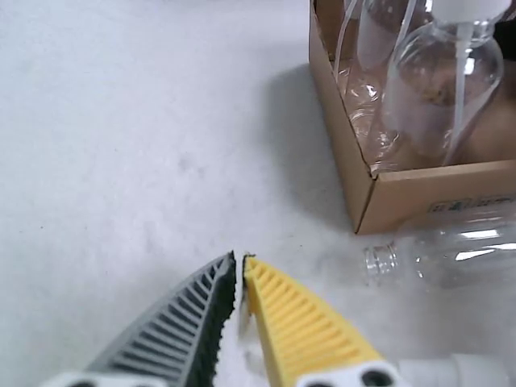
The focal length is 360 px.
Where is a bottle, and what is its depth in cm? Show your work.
Pixel: (463, 249)
Endpoints: (437, 213), (446, 289)
Size in the image = sqrt((446 - 437)^2 + (289 - 213)^2) = 77 px
Physical size: about 3.7 cm
Distance from the camera = focal length * physical size / size in the image = 360 * 3.7 / 77 = 17.3 cm
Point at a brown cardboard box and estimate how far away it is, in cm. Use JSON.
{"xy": [382, 201], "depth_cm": 16.4}
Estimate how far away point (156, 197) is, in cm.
22.2
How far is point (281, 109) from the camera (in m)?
0.250
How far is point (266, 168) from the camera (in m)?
0.225
